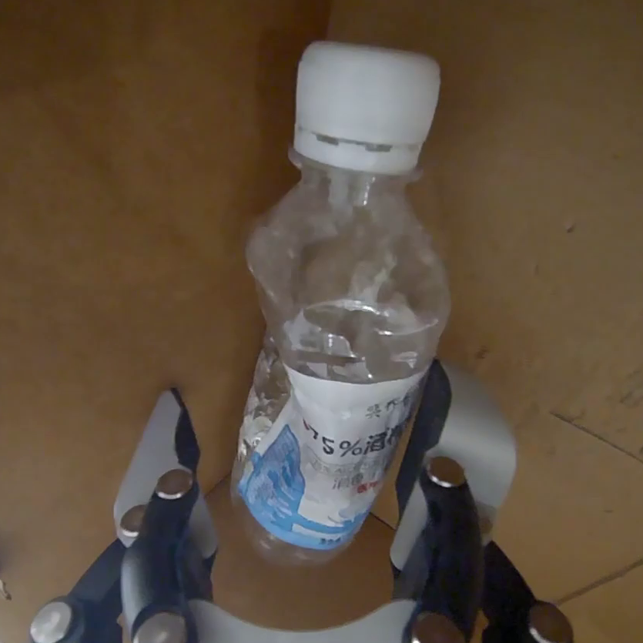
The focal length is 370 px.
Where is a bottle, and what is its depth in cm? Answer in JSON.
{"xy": [346, 269], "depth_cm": 8.1}
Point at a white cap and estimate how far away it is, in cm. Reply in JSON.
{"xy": [367, 102], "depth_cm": 6.7}
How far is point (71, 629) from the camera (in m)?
0.065
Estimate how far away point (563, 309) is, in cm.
10.3
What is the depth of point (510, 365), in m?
0.121
